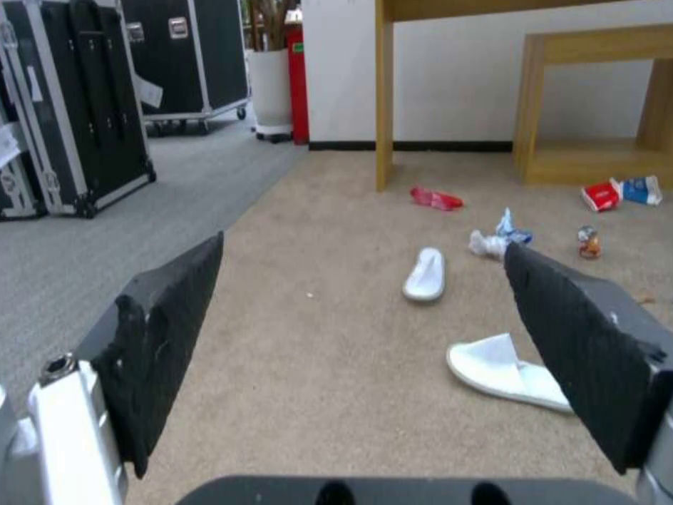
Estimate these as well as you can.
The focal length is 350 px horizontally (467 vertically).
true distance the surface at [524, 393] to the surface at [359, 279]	50 cm.
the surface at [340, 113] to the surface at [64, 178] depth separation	61 cm.
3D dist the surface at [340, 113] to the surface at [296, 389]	166 cm.
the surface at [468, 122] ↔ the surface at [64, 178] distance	202 cm.
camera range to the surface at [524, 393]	66 cm.
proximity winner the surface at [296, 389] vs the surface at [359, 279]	The surface at [296, 389].
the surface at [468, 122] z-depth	197 cm.
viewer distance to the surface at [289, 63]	230 cm.
